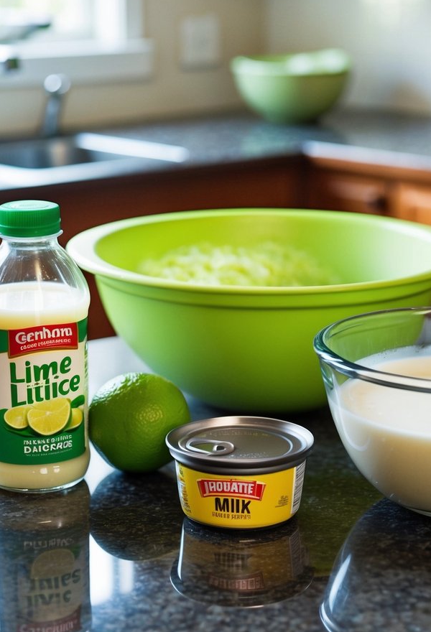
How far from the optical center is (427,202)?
2.52 metres

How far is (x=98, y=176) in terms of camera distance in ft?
7.77

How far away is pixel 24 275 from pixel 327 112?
243 centimetres

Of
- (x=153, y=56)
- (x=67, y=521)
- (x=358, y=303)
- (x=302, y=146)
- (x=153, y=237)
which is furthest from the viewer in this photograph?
(x=153, y=56)

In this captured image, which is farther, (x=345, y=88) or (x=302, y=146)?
(x=345, y=88)

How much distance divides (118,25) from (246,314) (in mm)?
2399

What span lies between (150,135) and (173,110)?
48 centimetres

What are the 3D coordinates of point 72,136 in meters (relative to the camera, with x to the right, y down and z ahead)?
(-0.39, -0.50, 3.01)

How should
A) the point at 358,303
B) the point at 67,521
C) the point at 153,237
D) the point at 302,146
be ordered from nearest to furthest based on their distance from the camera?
the point at 67,521 → the point at 358,303 → the point at 153,237 → the point at 302,146

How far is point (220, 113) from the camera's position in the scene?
3.44m

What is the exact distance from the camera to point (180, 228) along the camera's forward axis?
4.24ft

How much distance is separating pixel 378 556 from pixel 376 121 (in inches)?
97.4

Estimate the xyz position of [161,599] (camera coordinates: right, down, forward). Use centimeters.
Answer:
(-3, 18, 71)

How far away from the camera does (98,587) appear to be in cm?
73

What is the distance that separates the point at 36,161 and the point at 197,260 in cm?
186

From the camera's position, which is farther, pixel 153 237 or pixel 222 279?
pixel 153 237

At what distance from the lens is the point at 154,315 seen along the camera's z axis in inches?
40.5

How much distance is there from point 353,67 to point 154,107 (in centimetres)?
64

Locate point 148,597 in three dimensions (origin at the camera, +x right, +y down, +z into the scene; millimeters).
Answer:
(-43, 181, 715)

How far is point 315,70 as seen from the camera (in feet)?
10.4

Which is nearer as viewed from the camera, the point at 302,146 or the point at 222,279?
the point at 222,279

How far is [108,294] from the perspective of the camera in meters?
1.08

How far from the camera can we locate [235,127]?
3.10 meters
